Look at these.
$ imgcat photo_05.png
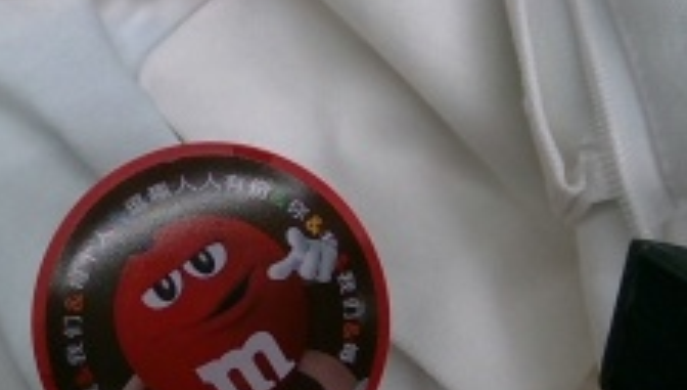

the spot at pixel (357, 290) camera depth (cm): 12
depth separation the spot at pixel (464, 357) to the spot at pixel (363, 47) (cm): 3
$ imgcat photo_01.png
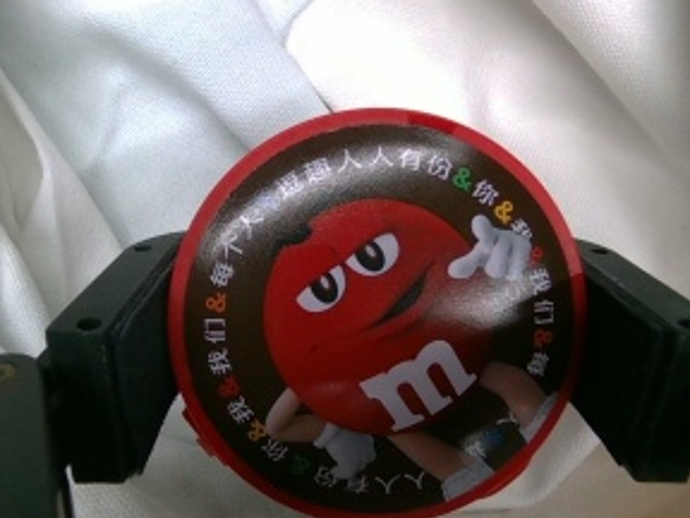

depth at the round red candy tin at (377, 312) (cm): 8
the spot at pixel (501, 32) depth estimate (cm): 15
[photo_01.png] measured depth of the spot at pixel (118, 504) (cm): 8
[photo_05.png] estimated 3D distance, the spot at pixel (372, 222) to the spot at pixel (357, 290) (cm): 7
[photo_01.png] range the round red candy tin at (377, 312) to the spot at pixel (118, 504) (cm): 5
